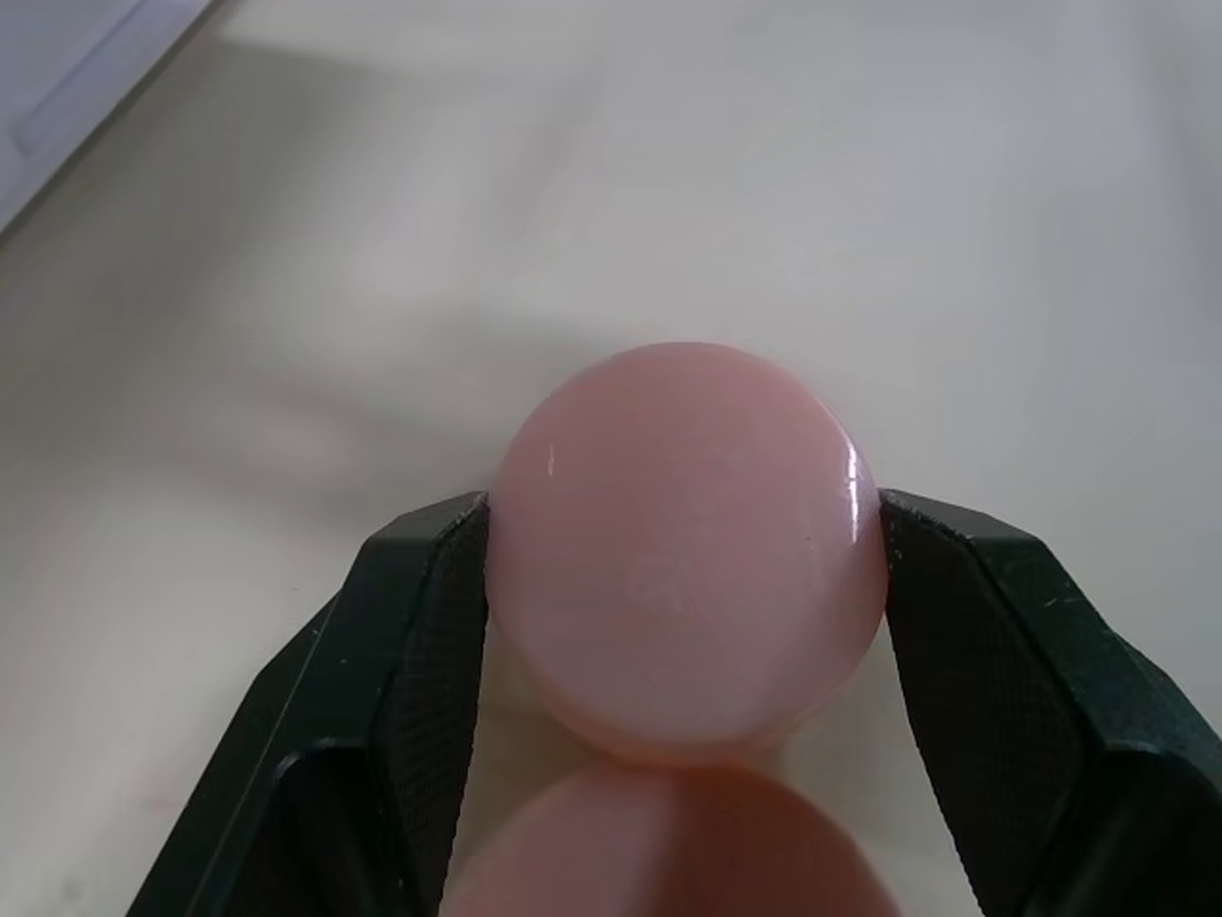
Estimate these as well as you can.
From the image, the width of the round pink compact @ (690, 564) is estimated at 4.9 cm.
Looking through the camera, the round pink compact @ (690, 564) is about 8.9 cm away.
